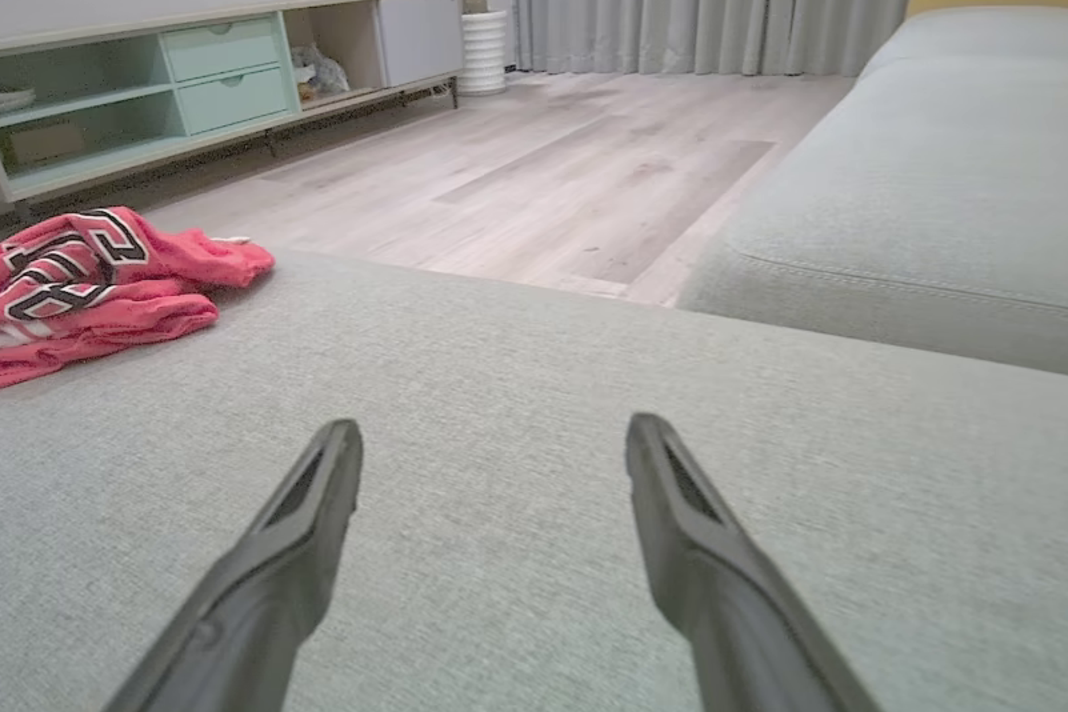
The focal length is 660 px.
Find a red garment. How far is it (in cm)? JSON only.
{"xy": [84, 290], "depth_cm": 35.9}
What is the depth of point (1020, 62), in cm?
103.3
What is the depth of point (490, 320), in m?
0.383
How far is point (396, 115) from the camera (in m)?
2.945
